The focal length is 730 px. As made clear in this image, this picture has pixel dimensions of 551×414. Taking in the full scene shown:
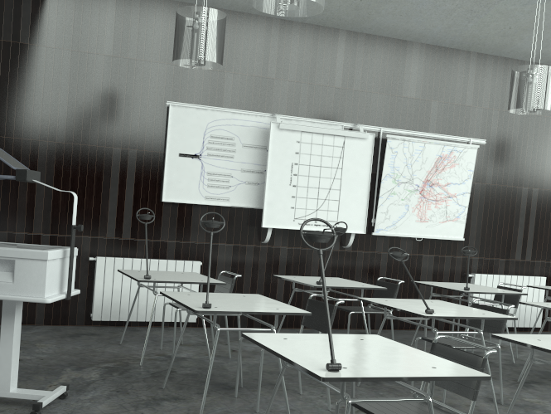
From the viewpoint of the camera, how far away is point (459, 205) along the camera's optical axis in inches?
335

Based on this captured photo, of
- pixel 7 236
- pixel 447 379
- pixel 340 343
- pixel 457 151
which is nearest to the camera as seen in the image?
pixel 447 379

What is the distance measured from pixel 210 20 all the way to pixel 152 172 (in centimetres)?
241

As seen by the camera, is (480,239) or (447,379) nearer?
(447,379)

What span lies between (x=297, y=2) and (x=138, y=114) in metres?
3.78

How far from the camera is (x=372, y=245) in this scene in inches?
324

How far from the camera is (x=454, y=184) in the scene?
27.7ft

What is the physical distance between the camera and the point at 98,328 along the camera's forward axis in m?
6.99

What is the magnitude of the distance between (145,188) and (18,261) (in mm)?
3407

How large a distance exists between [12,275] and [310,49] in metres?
4.85

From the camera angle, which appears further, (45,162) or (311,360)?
(45,162)

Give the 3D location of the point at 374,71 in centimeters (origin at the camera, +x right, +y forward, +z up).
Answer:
(109, 823, 148)

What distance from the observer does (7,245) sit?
417 centimetres

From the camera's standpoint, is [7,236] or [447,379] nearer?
[447,379]

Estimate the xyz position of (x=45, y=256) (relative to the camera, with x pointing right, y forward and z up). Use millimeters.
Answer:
(-1231, 3887, -265)

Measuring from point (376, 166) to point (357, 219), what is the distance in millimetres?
711

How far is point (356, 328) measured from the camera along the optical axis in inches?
322

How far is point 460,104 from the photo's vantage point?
8624 mm

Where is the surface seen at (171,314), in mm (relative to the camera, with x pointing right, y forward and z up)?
(-1050, 7315, -1083)

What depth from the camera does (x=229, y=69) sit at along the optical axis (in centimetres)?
761

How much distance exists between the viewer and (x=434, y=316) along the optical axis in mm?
4499

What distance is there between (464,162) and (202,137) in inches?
121

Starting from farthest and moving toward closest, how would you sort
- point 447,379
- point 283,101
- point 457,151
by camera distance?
point 457,151 → point 283,101 → point 447,379
